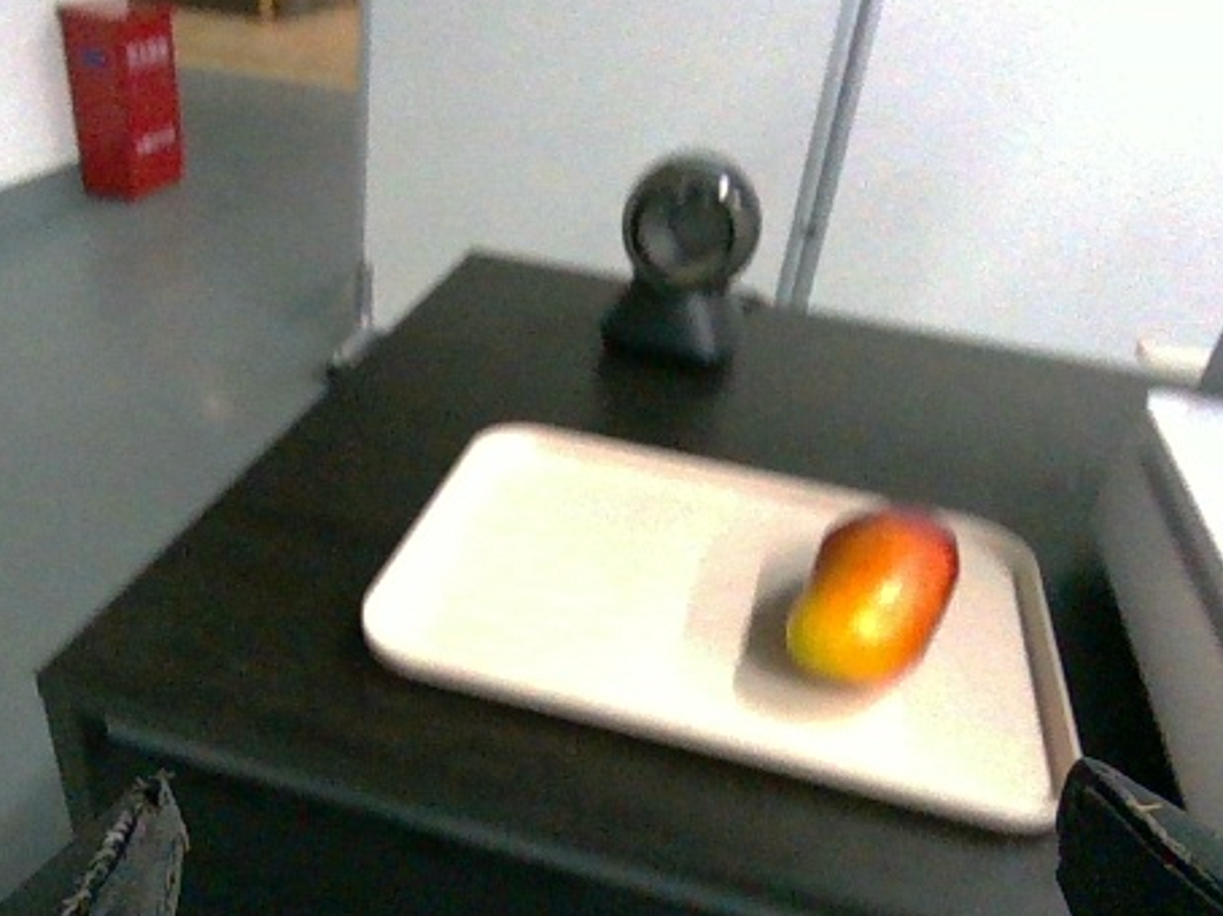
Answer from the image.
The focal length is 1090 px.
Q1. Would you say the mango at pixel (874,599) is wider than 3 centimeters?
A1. Yes.

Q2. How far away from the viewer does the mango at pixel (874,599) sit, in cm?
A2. 45.0 centimeters.

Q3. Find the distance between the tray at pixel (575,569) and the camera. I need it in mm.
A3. 531 millimeters.

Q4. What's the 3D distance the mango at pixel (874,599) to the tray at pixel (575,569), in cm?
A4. 14.5 centimeters.

